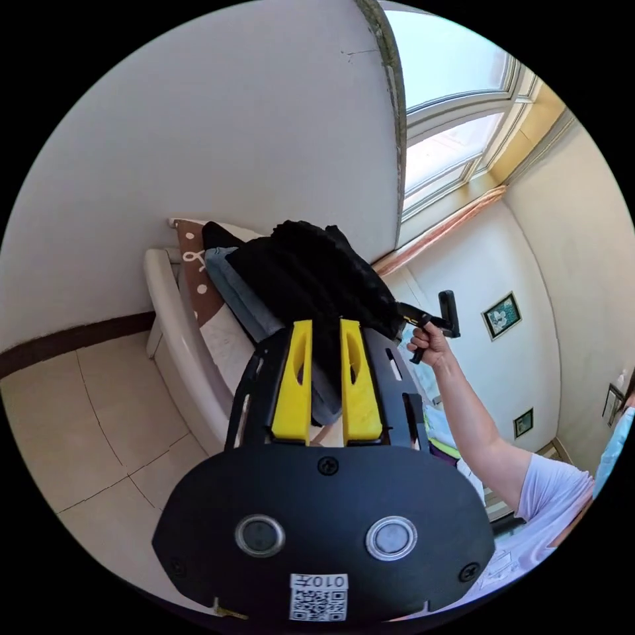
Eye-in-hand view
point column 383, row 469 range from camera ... 4.4 cm.
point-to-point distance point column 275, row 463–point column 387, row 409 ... 4.8 cm.
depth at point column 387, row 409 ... 6.8 cm.
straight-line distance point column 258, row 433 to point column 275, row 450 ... 1.4 cm.
